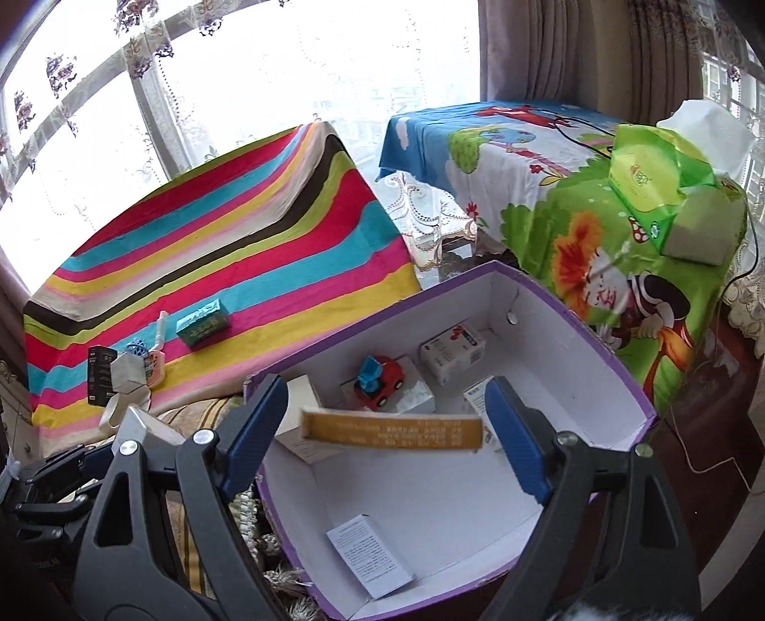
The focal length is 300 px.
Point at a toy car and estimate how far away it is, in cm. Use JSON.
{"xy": [381, 376], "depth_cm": 29.1}
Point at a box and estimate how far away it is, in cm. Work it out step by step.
Pixel: (458, 347)
Edge pixels: (427, 367), (479, 335)
Size in pixels = sqrt((479 - 427)^2 + (367 - 335)^2) = 61 px
Actual size ≈ 7.2 cm
Distance = focal length * actual size / size in pixels = 300 * 7.2 / 61 = 35.4 cm
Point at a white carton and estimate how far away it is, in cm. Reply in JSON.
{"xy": [311, 451], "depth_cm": 26.8}
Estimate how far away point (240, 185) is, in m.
0.602
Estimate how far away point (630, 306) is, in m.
0.214
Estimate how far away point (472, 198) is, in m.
0.434
